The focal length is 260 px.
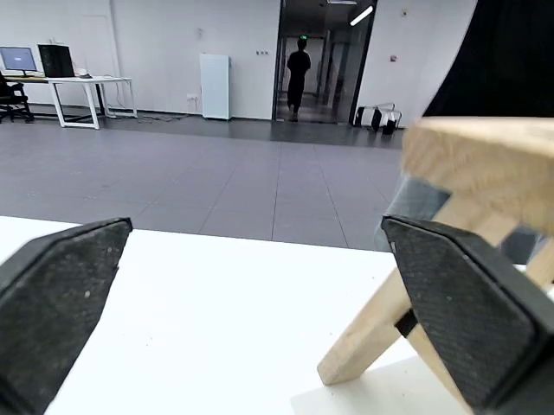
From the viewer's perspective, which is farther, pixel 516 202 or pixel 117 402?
pixel 117 402

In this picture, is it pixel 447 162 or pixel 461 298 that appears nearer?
pixel 461 298

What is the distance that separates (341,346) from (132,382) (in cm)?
19.0

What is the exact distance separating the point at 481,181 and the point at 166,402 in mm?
275

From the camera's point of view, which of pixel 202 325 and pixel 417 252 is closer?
pixel 417 252

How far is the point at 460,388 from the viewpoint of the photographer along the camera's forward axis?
2.47 inches

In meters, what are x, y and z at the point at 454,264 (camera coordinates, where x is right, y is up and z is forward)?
(0.043, -0.011, 0.063)

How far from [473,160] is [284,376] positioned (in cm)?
23.7

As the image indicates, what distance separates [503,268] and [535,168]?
0.204ft

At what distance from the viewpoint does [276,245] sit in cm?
44.6

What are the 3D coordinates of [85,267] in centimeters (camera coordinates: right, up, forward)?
(-5.3, -1.4, 7.4)

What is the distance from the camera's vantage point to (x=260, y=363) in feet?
0.86

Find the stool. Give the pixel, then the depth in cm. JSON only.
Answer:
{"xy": [486, 164], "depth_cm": 10.6}

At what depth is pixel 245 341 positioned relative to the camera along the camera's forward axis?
11.18 inches

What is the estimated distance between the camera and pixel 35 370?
5.7cm

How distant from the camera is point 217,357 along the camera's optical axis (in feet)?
0.87

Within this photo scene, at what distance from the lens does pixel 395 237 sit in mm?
90

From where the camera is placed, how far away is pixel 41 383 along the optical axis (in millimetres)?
58
